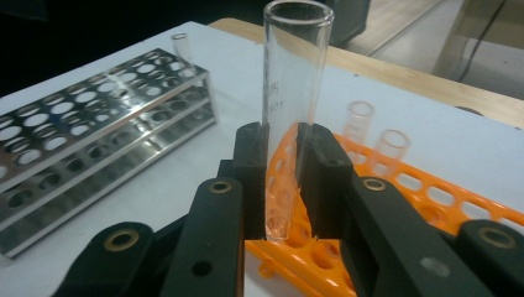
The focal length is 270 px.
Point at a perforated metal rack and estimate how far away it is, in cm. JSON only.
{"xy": [82, 137], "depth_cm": 22.6}
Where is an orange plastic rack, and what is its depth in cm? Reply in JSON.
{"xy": [303, 258], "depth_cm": 16.8}
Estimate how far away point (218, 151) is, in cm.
30.7
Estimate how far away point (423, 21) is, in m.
2.221
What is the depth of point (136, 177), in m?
0.286
